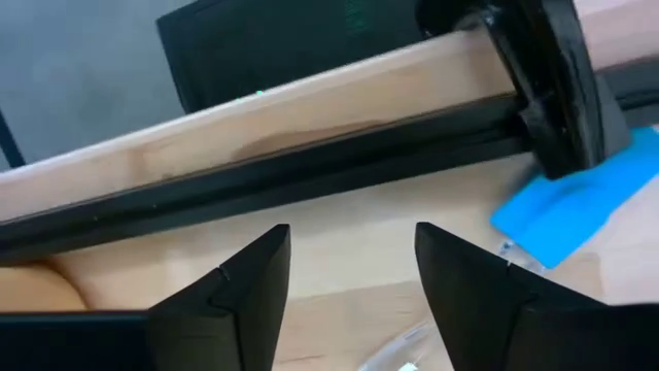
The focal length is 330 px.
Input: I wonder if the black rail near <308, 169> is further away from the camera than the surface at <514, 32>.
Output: yes
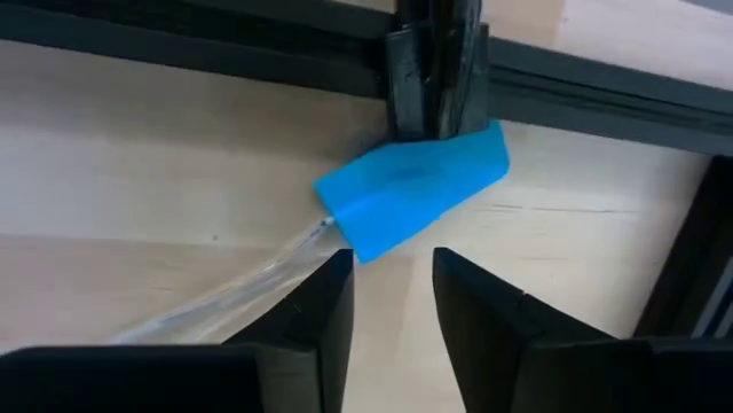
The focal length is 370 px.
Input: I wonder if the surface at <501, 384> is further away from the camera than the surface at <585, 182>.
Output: no
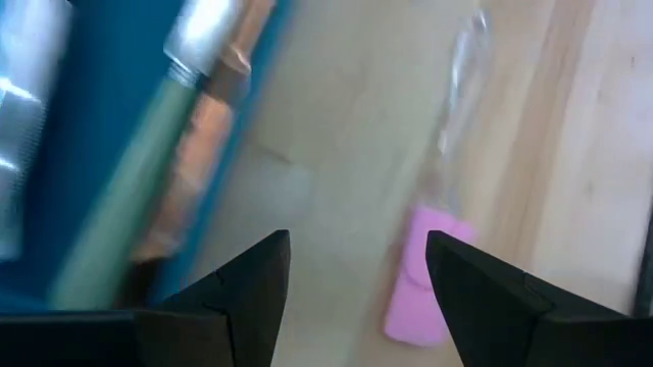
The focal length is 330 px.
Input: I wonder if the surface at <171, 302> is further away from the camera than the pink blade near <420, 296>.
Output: no
